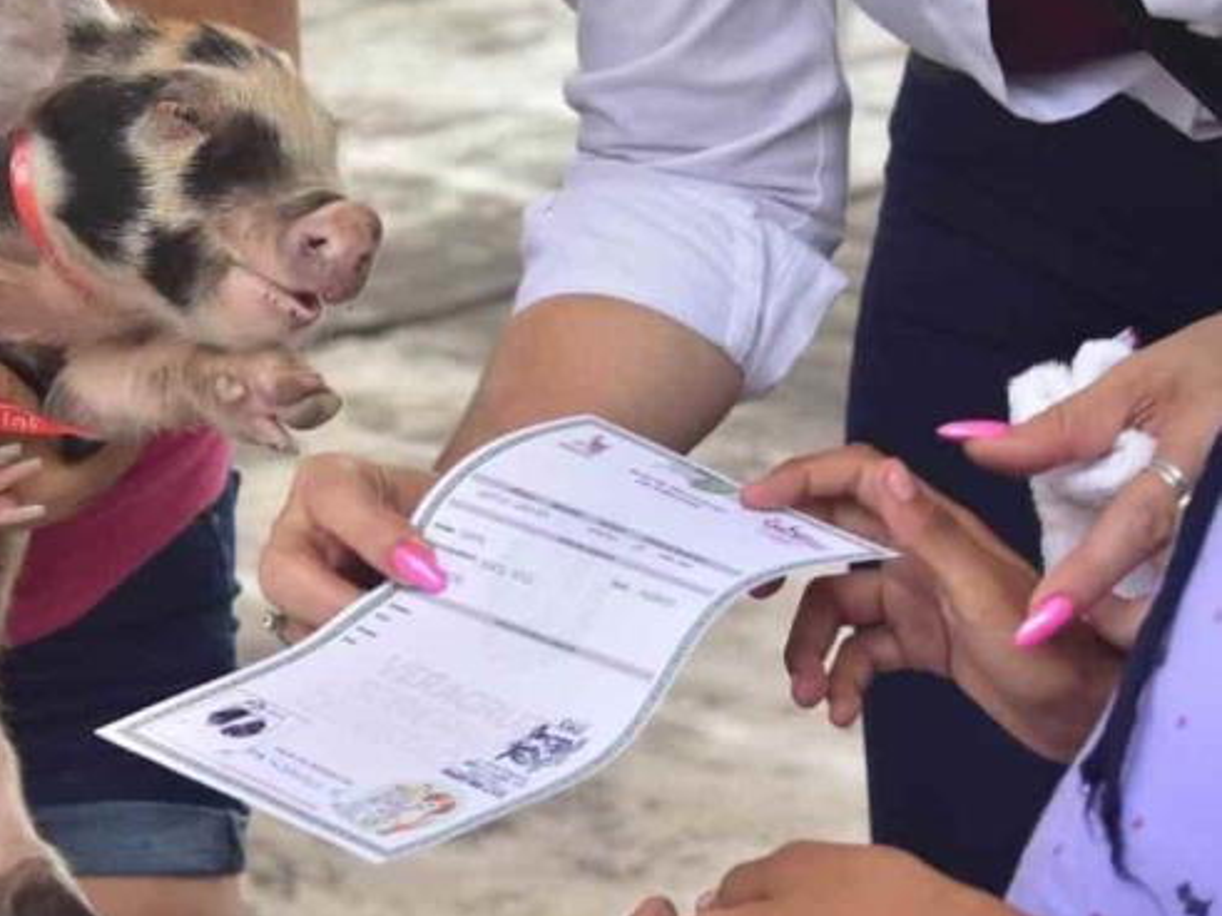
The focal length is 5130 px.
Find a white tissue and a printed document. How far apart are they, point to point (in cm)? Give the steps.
White tissue: at (1091, 479), depth ≈ 208.8 cm
Printed document: at (489, 648), depth ≈ 211.9 cm
Gap in the image plane ≈ 25.4 cm
Depth gap = 211.9 - 208.8 = 3.1 cm
Straight-line distance = √(gap in the image plane² + depth gap²) = √(25.4² + 3.1²) = 25.6 cm
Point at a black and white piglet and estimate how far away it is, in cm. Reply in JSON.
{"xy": [115, 347], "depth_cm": 232.4}
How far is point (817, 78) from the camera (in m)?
2.46
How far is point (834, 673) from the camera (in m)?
2.29
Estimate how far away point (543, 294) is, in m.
2.42
